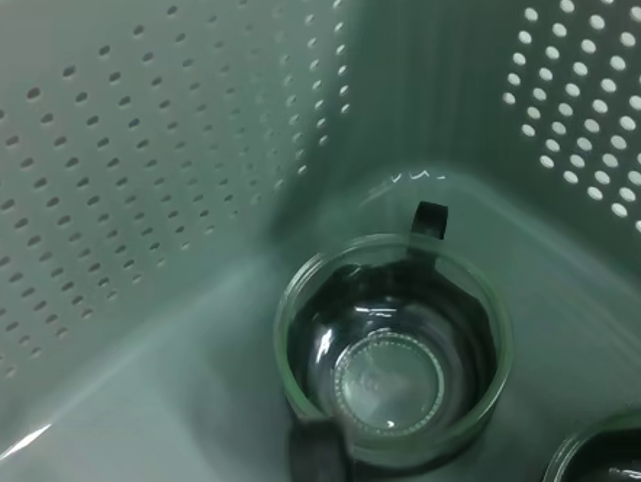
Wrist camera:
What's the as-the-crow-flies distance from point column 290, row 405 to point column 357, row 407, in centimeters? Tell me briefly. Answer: Roughly 4.0 cm in a straight line.
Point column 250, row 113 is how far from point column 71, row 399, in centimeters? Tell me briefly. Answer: approx 12.5 cm
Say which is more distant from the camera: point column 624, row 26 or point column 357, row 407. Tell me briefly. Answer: Point column 357, row 407 lies farther out.
